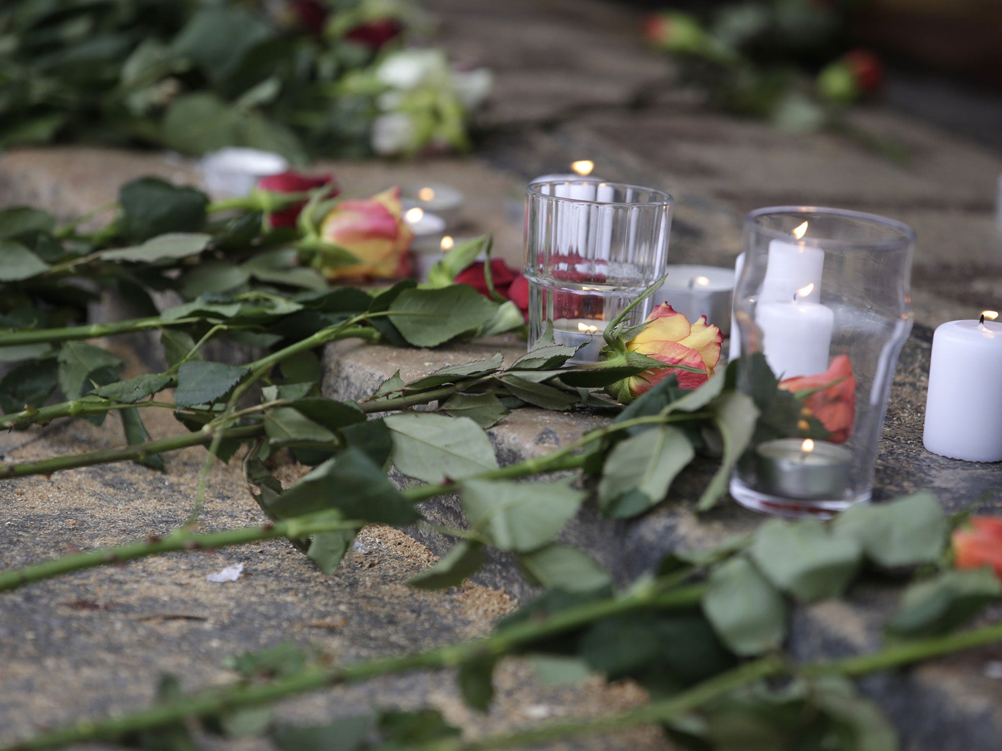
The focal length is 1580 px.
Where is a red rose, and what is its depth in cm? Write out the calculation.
Position in the image: (830, 397)
Edges: (820, 373), (847, 440)
Size in the image = √((847 − 820)² + (440 − 373)²) = 72 px
Real size ≈ 3.0 cm
Distance from the camera = focal length × real size / size in the image = 1580 × 3.0 / 72 = 65.8 cm
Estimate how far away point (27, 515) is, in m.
0.80
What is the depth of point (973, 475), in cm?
73.1
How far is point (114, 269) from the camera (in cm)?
91.2
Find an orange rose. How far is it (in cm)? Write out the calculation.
Position in the image: (675, 348)
Edges: (630, 378), (722, 335)
Size in the image = √((722 − 630)² + (378 − 335)²) = 102 px
Real size ≈ 4.8 cm
Distance from the camera = focal length × real size / size in the image = 1580 × 4.8 / 102 = 74.4 cm
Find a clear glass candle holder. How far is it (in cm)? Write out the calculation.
Position in the image: (818, 350)
Edges: (803, 513), (832, 209)
Size in the image = √((832 − 803)² + (513 − 209)²) = 305 px
Real size ≈ 12.9 cm
Distance from the camera = focal length × real size / size in the image = 1580 × 12.9 / 305 = 66.8 cm
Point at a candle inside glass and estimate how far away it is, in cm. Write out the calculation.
Position in the image: (803, 469)
Edges: (758, 465), (848, 473)
Size in the image = √((848 − 758)² + (473 − 465)²) = 90 px
Real size ≈ 3.7 cm
Distance from the camera = focal length × real size / size in the image = 1580 × 3.7 / 90 = 65.0 cm
